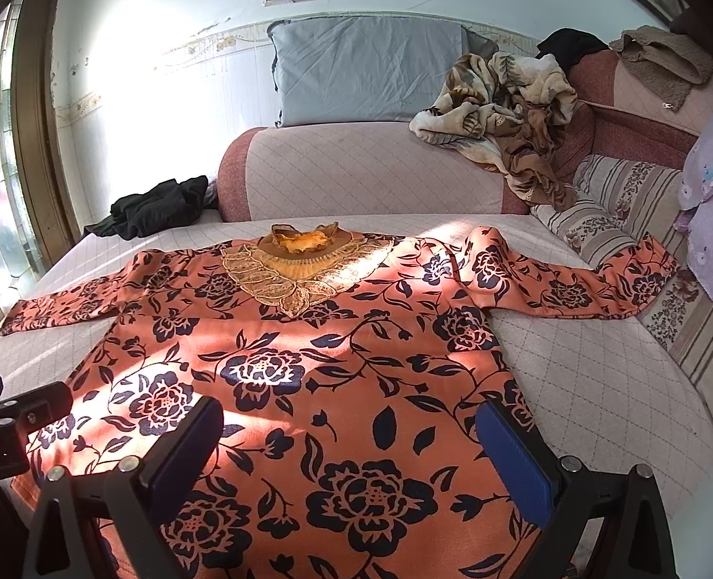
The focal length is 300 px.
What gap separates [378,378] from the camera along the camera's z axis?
24.8cm

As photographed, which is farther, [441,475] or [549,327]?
[549,327]

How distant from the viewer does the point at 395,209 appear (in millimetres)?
697

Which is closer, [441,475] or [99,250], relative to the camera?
[441,475]

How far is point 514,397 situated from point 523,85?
755 millimetres

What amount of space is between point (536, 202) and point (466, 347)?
55.5 centimetres

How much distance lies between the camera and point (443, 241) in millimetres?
517

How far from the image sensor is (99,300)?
374 mm

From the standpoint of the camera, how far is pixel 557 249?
1.631 ft

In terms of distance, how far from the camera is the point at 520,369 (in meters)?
0.263

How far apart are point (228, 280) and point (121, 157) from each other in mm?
1004

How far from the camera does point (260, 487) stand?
0.166 m

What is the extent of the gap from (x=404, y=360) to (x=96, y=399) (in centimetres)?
32.0

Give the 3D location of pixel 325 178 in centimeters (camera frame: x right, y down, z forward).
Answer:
(-6.9, -25.7, 66.8)

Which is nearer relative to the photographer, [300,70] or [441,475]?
[441,475]

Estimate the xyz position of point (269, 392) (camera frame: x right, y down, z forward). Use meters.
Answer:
(-0.071, 0.084, 0.232)

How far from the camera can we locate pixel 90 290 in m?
0.405
